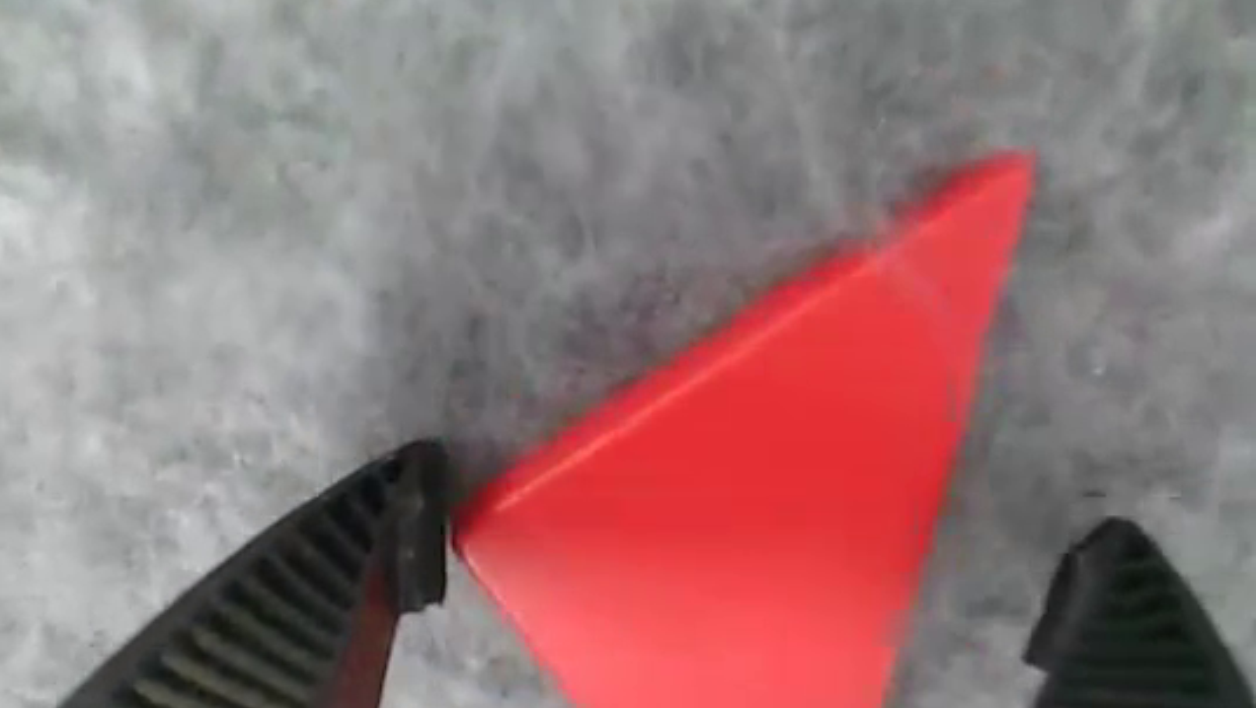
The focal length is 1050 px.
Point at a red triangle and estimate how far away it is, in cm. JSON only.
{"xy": [706, 554], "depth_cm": 11.3}
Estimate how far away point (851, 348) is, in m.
0.105
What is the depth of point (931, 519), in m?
0.112
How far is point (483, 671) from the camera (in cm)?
12.4
